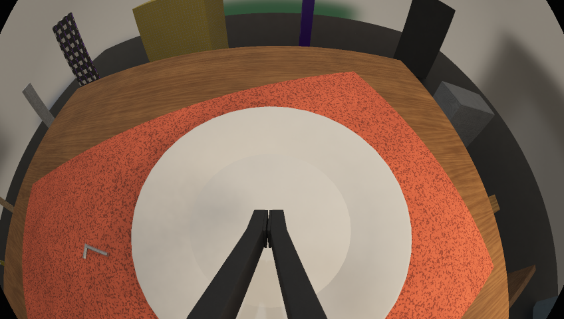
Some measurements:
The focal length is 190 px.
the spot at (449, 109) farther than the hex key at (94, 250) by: 70.4 cm
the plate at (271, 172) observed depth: 17.7 cm
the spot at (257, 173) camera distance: 17.6 cm
